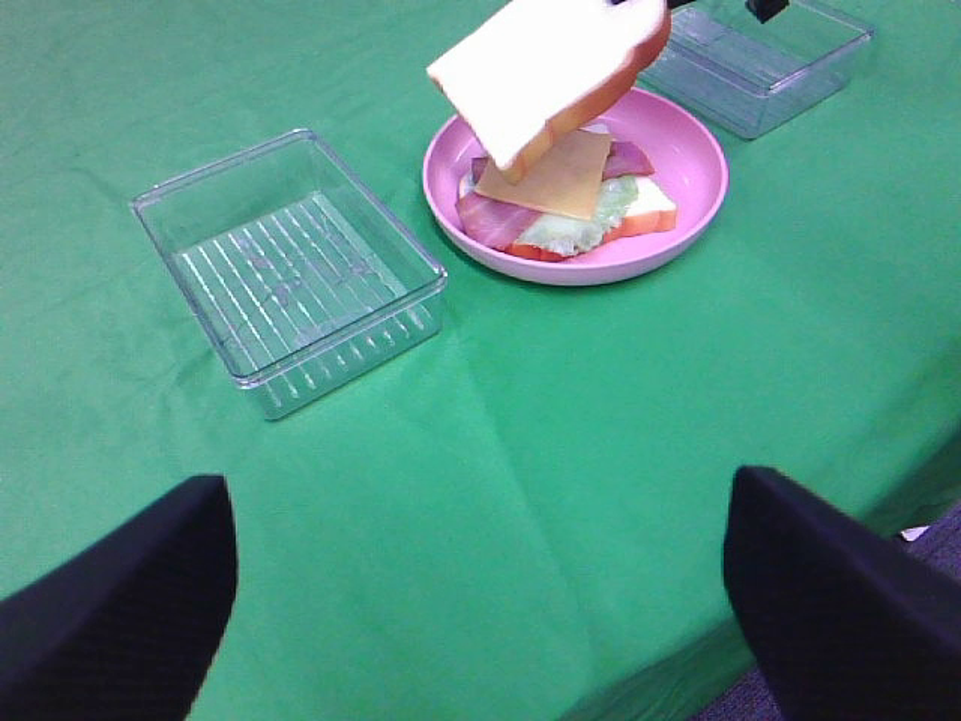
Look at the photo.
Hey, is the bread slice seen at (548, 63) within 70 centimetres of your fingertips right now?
yes
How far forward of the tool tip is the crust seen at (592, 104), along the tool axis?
around 31.8 centimetres
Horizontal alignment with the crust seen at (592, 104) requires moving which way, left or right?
right
